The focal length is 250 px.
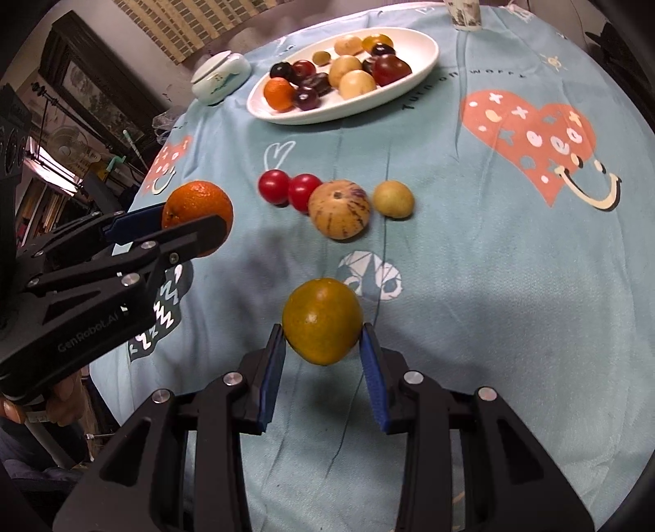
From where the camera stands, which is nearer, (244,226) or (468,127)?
(468,127)

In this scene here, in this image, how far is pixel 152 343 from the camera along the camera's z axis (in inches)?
8.87

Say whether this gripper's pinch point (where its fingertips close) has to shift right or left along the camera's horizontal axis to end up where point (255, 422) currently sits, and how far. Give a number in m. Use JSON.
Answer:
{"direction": "left", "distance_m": 0.021}

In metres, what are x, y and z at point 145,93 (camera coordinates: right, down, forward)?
(-1.115, -1.085, 0.976)

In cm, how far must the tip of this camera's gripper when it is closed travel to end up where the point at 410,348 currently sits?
5.1

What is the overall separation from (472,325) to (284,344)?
105mm

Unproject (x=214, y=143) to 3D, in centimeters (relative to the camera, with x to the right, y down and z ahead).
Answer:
(-16.8, -19.0, 32.5)

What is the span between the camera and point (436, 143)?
0.569ft

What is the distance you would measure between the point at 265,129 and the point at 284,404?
0.296 m

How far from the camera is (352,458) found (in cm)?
12.1

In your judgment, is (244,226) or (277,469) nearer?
(277,469)

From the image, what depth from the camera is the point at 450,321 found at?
0.432ft

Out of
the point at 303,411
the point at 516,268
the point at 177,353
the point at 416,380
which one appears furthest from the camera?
the point at 177,353

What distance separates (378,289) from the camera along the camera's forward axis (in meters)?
0.157

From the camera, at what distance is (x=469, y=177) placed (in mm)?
154

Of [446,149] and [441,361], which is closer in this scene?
[441,361]

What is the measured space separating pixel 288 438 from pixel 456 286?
0.146 meters

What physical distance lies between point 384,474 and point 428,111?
286 mm

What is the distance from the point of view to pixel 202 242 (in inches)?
4.64

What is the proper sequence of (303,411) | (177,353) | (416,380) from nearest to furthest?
(416,380) → (303,411) → (177,353)

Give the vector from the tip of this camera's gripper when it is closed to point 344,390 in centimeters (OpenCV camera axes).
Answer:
(1.1, 3.8, 1.1)

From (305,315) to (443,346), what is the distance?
84 mm

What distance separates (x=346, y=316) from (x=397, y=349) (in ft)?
0.179

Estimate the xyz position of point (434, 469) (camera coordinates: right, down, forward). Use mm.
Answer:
(25, 45, 39)

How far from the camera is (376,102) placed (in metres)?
0.189

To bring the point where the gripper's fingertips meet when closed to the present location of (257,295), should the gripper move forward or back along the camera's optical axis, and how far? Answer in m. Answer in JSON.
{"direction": "forward", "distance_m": 0.063}

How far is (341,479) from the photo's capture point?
117mm
